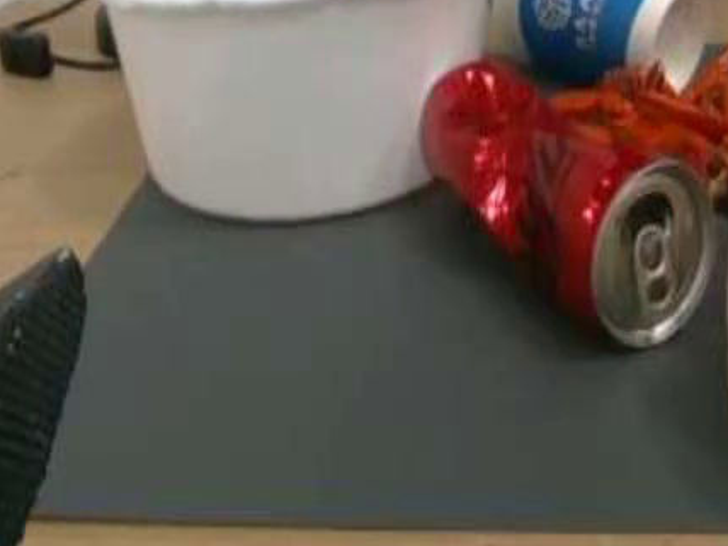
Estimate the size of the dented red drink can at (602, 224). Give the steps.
Real size ≈ 13.3 cm
Edges: (422, 122), (706, 284)
Apparent size = sqrt((706 - 422)^2 + (284 - 122)^2) = 327 px
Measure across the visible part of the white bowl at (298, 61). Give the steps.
Real size ≈ 17.7 cm
Edges: (125, 76), (481, 47)
Apparent size = sqrt((481 - 125)^2 + (76 - 47)^2) = 357 px
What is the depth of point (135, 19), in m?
0.384
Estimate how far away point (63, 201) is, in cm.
46.4
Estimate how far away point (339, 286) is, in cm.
35.6
